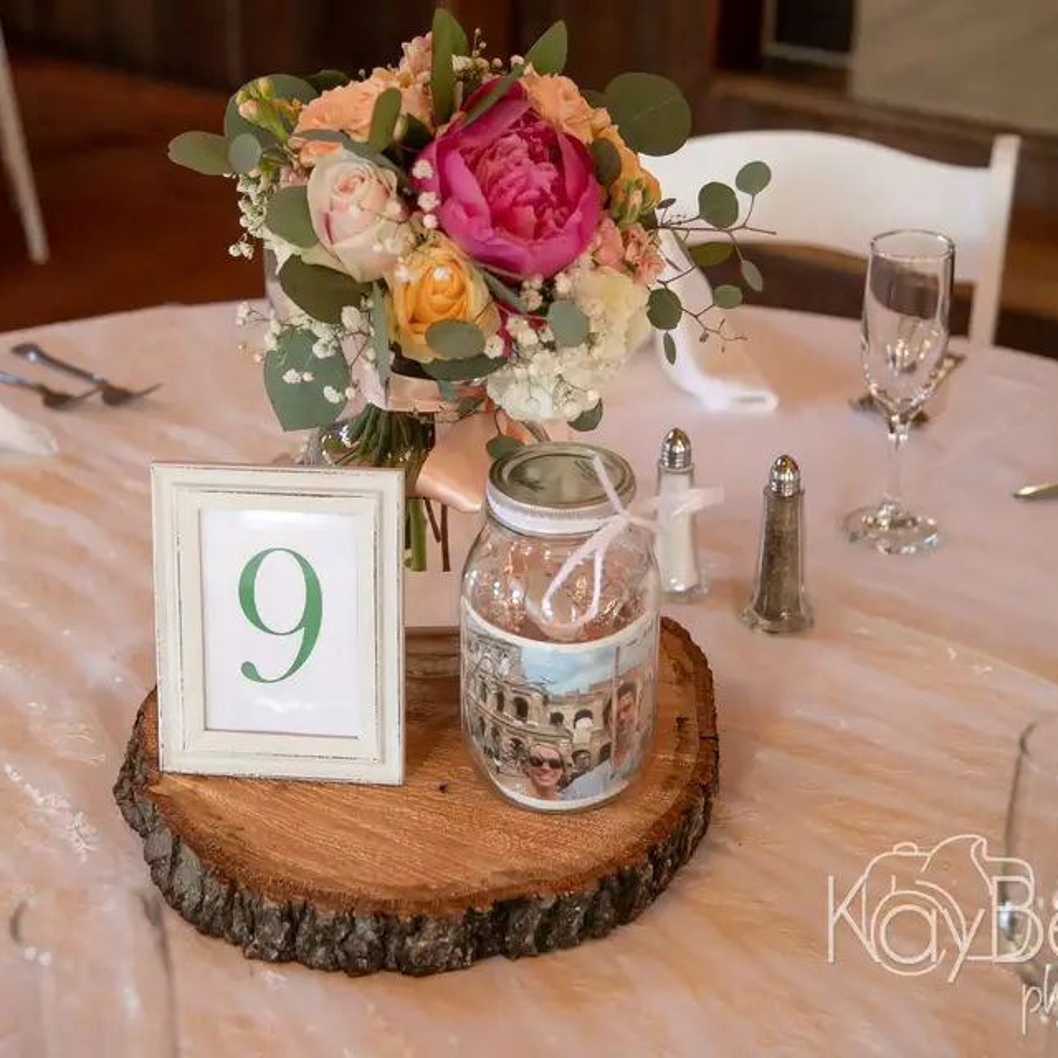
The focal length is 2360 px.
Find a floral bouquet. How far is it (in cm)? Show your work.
Pixel: (458, 248)
Edges: (235, 253), (766, 184)
Apparent span = √((766 − 235)² + (253 − 184)²) = 535 px
Real span ≈ 24.5 cm
Distance from the camera = focal length × real span / apparent span = 2360 × 24.5 / 535 = 108.1 cm
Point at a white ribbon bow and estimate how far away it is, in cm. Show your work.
Pixel: (605, 539)
Edges: (534, 622), (718, 486)
Apparent span = √((718 − 534)² + (622 − 486)²) = 229 px
Real span ≈ 10.6 cm
Distance from the camera = focal length × real span / apparent span = 2360 × 10.6 / 229 = 109.2 cm
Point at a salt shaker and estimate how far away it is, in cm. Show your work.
Pixel: (781, 557)
Edges: (777, 633), (786, 457)
Apparent span = √((786 − 777)² + (633 − 457)²) = 176 px
Real span ≈ 9.7 cm
Distance from the camera = focal length × real span / apparent span = 2360 × 9.7 / 176 = 130.1 cm
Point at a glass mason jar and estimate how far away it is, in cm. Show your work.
Pixel: (557, 632)
Edges: (557, 443), (561, 810)
Apparent span = √((561 − 557)² + (810 − 443)²) = 367 px
Real span ≈ 17.0 cm
Distance from the camera = focal length × real span / apparent span = 2360 × 17.0 / 367 = 109.3 cm
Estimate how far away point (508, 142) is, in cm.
105.0
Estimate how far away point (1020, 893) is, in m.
0.920
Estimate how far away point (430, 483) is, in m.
1.151
